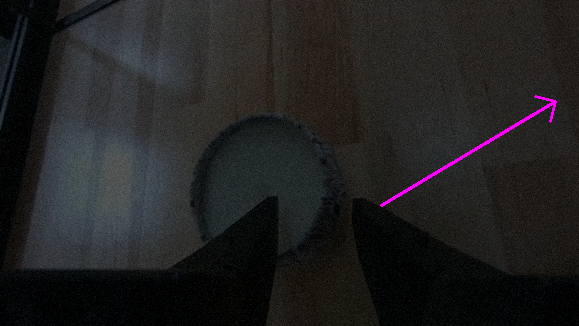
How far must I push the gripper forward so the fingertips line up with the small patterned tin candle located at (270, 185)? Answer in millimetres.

About 7 millimetres, forward only.

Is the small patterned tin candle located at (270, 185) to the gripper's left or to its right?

For the small patterned tin candle located at (270, 185), it's left.

